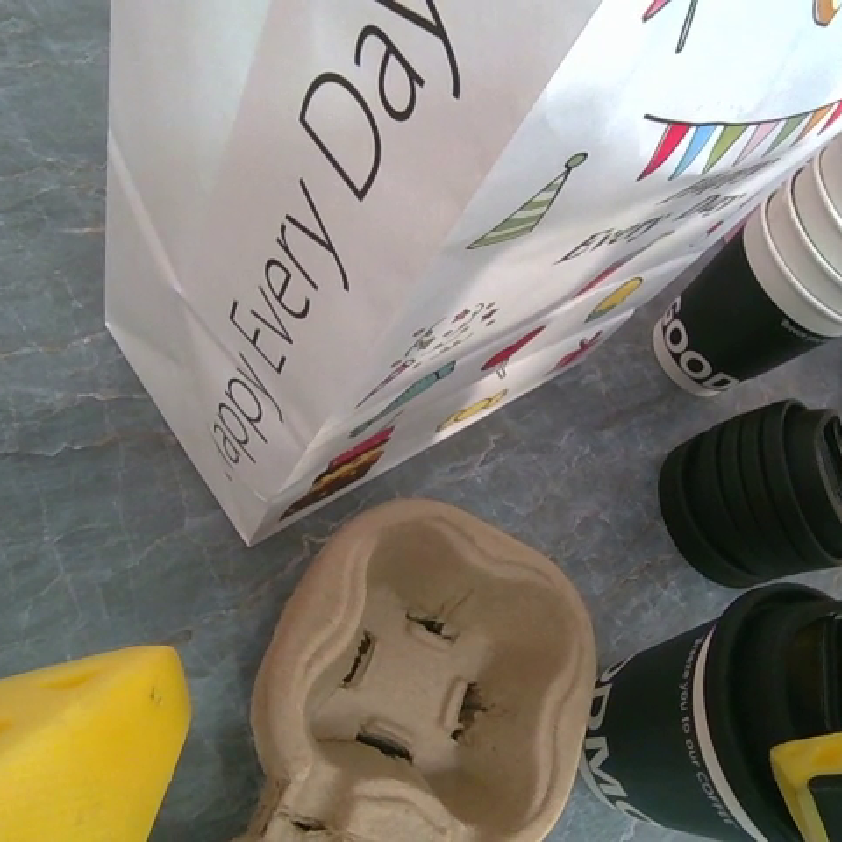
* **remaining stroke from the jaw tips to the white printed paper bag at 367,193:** 5.7 cm
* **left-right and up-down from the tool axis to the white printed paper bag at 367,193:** 2.7 cm to the left / 5.5 cm up
